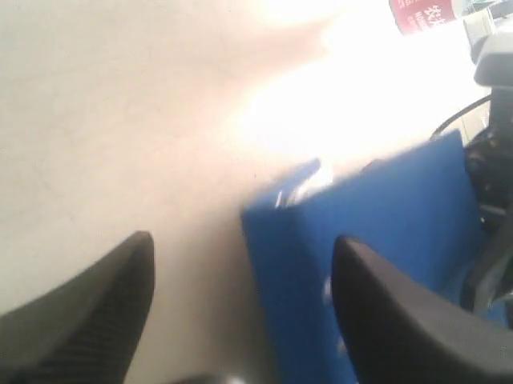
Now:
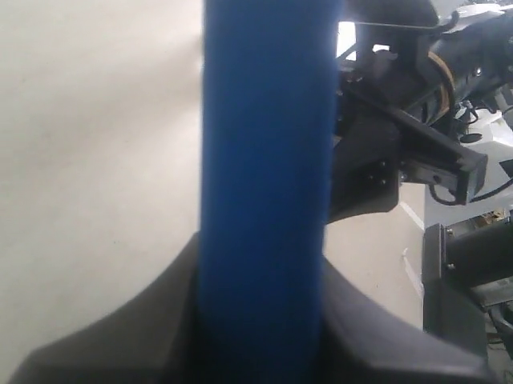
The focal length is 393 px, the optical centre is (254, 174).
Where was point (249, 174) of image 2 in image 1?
moved
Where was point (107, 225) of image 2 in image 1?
[253, 153]
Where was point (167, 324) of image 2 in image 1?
on the gripper
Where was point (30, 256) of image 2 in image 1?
[191, 155]
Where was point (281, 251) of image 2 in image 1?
moved
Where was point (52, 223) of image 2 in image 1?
[212, 130]
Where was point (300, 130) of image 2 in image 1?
moved
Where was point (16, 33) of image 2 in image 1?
out of view
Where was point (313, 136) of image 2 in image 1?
moved
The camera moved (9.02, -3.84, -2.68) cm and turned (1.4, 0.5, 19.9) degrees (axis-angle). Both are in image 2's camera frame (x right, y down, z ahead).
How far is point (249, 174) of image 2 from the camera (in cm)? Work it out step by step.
Match in image 1: it moved, so can't triangulate
Estimated depth ≈ 6.7 cm
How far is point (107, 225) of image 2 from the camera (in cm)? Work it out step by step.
Match in image 1: (253, 153)
Lens distortion: small
Corrected for the turn = (253, 153) rotated by (-1.4, -0.5, -19.9) degrees = (244, 165)
Parallax in x = 244 - 107 = 137 px
Pixels from centre = 244 - 254 = -10 px
Depth = (focal length × move right - pixels from centre × move ahead) / parallax = (393 × 9.02 - (-10) × (-2.68)) / 137 = (3544.86 - 26.8) / 137 = 3518.06 / 137 = 25.7 cm
